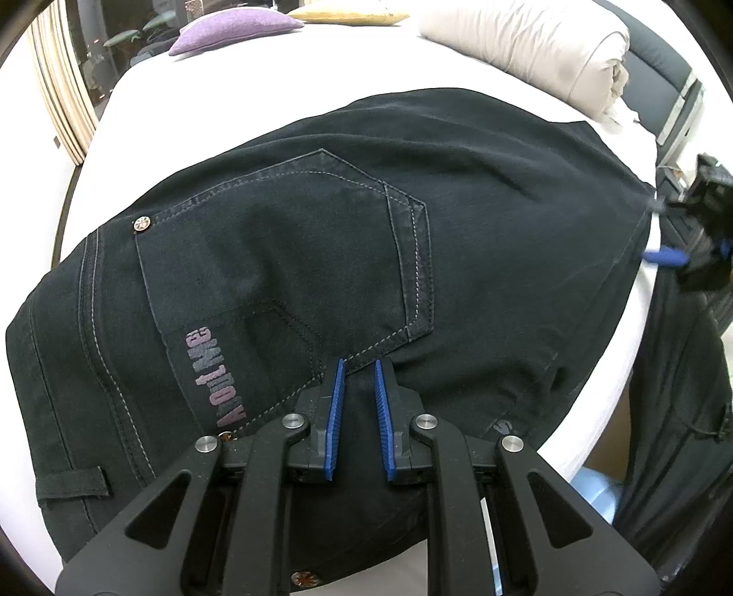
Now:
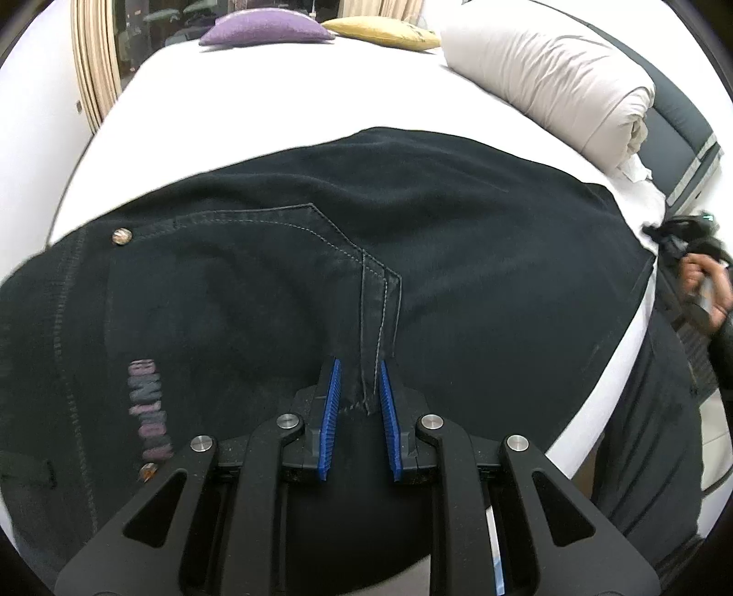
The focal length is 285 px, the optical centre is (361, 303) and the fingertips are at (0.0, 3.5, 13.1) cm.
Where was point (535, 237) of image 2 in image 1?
[541, 173]
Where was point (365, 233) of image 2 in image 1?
[382, 166]
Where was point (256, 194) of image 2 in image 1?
[268, 156]
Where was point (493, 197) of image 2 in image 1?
[495, 139]
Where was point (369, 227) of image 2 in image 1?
[384, 161]
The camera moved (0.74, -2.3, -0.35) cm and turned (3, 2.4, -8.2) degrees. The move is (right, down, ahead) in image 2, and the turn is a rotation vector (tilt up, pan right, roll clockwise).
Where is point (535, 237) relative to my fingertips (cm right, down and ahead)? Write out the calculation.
Match in image 1: (541, 173)
Lens distortion: too large to triangulate
Depth ≈ 18.3 cm
Right of the camera ≈ 13.2 cm
Down from the camera ≈ -5.0 cm
Offset = (right, down, depth) - fingertips = (13.2, -5.0, 18.3) - (0.0, 3.5, 13.1) = (13.2, -8.5, 5.2) cm
Is that point where the fingertips would close? no
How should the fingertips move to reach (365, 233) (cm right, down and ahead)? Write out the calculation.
Match in image 1: (382, 166)
Lens distortion: too large to triangulate
Depth ≈ 14.9 cm
Right of the camera = (x - centre x) · depth / focal length = (365 - 361) · 14.9 / 285 = 0.2 cm
Down from the camera = (y - centre y) · depth / focal length = (233 - 303) · 14.9 / 285 = -3.7 cm
Offset = (right, down, depth) - fingertips = (0.2, -3.7, 14.9) - (0.0, 3.5, 13.1) = (0.2, -7.2, 1.8) cm
Is that point where the fingertips would close? no
